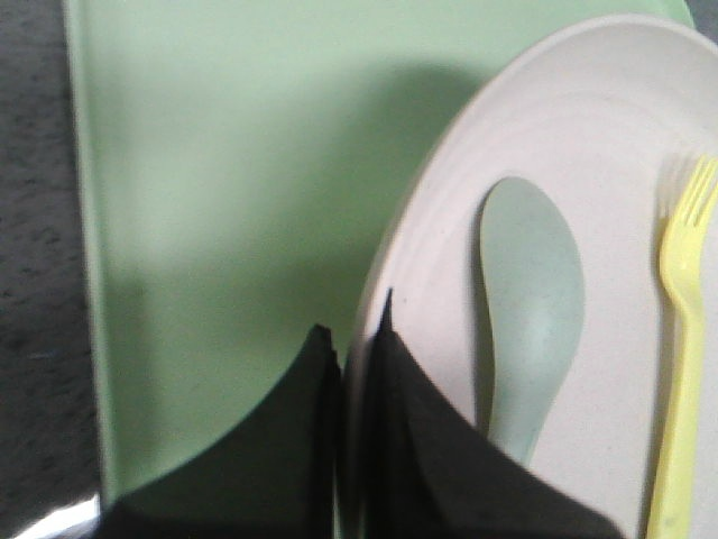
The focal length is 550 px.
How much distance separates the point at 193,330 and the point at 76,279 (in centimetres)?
3.7

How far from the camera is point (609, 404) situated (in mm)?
198

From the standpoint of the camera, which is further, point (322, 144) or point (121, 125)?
point (322, 144)

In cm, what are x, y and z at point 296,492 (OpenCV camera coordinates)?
(-0.7, 2.8, 6.2)

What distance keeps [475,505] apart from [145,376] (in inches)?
5.16

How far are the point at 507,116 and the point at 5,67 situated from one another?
0.15m

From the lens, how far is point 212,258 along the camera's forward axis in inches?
7.21

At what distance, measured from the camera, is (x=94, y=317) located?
0.16 meters

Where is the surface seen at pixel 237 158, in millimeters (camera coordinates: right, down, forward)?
(-43, -30, 193)

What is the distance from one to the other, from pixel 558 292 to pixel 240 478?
0.462 ft

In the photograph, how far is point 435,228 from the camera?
0.16 meters

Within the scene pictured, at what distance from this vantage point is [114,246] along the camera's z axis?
0.17 m

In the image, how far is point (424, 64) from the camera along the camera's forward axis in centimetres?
24.1

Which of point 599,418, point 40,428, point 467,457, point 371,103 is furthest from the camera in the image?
point 371,103

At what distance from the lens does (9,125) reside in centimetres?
16.3

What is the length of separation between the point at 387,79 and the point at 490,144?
79 millimetres

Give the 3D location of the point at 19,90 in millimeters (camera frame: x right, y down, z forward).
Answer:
(-102, -46, 166)

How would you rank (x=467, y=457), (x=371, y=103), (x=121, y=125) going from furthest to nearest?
(x=371, y=103), (x=121, y=125), (x=467, y=457)

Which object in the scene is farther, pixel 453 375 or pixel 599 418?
pixel 599 418

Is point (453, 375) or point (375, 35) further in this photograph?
point (375, 35)

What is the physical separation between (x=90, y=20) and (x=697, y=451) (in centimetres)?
26.7

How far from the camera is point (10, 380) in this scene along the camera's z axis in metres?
0.15

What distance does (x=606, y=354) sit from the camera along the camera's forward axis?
0.20m
